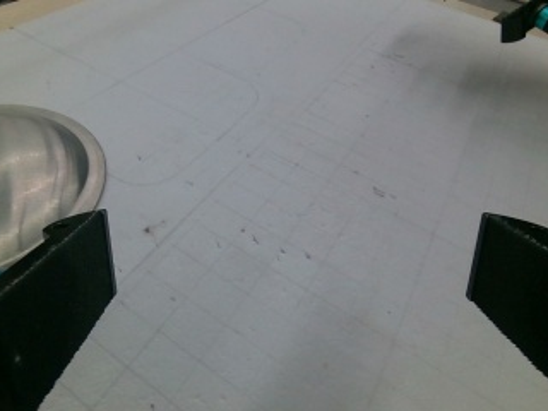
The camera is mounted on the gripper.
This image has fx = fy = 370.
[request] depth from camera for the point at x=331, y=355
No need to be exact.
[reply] 17 centimetres
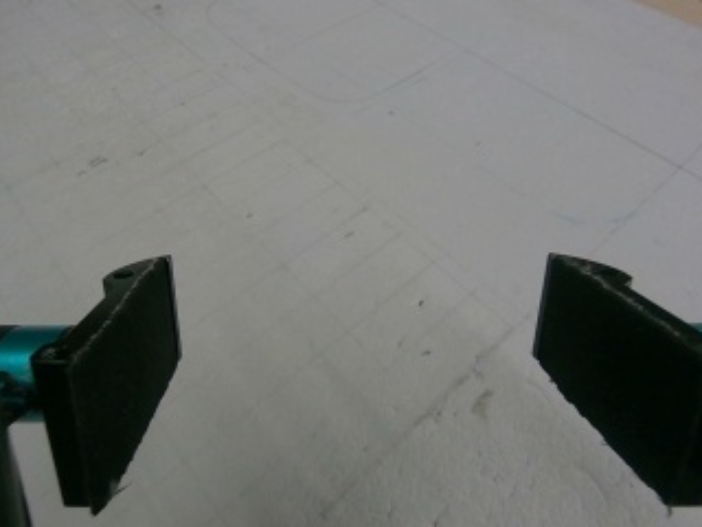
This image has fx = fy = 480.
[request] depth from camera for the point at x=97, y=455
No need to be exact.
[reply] 7 centimetres
